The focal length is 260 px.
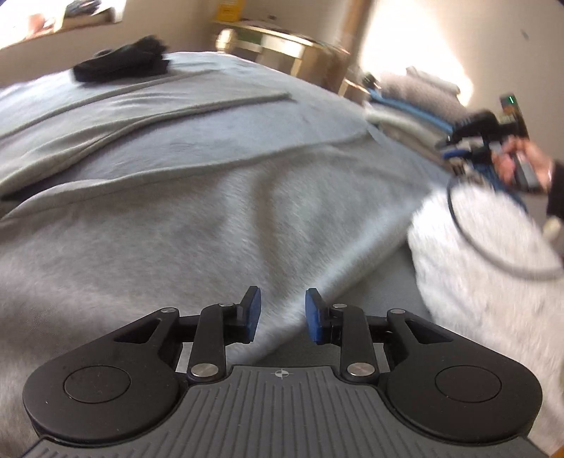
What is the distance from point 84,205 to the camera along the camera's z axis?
0.175 meters

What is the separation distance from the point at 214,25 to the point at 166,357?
199.4 centimetres

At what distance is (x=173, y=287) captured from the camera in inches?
6.35

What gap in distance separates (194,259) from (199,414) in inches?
5.80

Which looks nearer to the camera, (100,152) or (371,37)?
(100,152)

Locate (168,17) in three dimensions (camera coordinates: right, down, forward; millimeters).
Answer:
(-711, -1310, 1101)

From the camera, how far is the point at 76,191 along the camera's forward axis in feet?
0.561

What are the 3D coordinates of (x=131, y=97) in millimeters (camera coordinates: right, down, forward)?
(-276, -240, 374)

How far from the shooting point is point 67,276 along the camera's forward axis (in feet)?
0.435

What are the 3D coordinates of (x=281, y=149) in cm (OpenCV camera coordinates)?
(-0.4, -11.2, 35.4)

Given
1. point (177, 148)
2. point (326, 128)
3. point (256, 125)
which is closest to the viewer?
point (177, 148)

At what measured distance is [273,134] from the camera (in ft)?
1.274

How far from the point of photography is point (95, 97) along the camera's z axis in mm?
340

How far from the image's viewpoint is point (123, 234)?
17.5 centimetres

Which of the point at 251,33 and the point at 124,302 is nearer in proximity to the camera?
the point at 124,302

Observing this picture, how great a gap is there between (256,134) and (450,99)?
50.3 centimetres

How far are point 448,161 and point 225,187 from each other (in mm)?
645

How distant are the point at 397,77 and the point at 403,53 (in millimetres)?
1196

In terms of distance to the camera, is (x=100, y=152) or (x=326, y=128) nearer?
(x=100, y=152)

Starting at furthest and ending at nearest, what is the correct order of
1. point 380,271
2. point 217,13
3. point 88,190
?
point 217,13
point 380,271
point 88,190

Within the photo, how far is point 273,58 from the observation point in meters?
1.418

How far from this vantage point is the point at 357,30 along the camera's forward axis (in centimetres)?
136.7

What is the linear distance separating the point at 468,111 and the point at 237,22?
156.4cm
